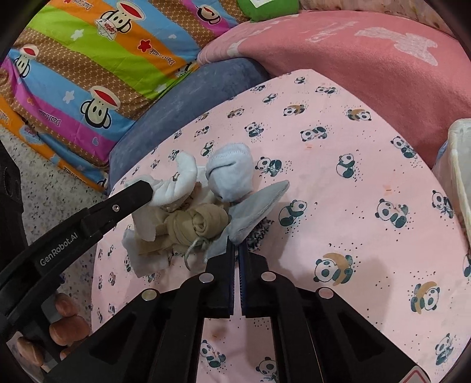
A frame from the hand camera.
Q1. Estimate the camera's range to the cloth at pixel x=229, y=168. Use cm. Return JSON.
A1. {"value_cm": 18}

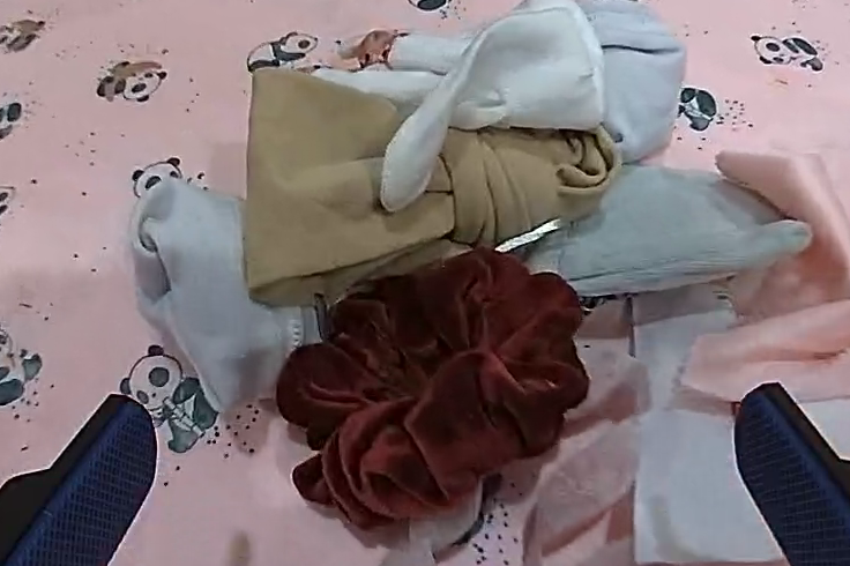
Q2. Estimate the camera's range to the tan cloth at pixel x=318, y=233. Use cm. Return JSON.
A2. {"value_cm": 17}

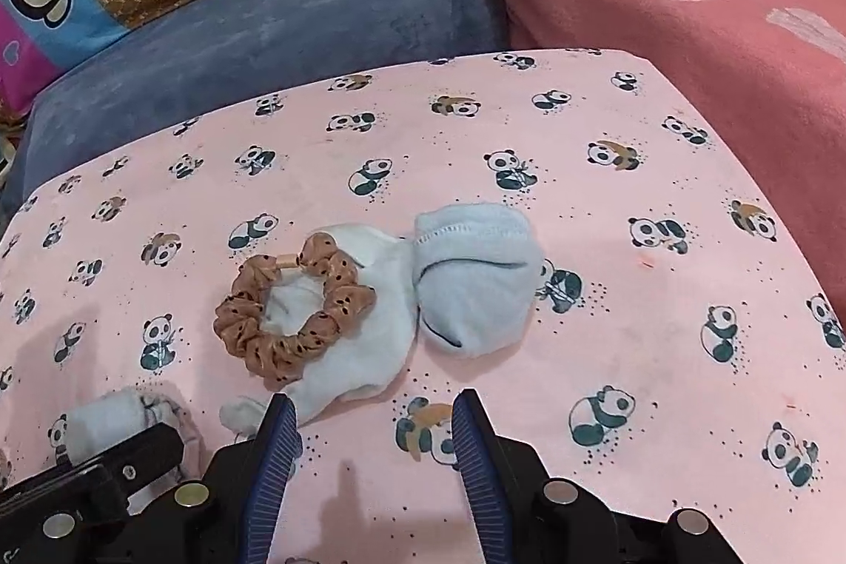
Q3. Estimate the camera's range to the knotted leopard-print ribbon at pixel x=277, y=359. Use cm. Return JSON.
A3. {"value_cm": 19}

